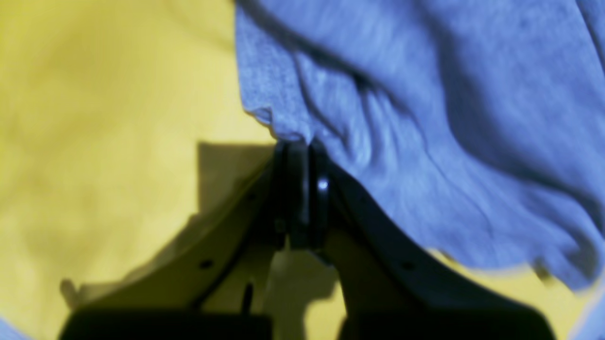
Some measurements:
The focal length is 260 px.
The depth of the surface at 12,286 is 11.0 cm.
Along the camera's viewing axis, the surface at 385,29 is 11.8 cm out.
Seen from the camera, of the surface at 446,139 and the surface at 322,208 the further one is the surface at 446,139.
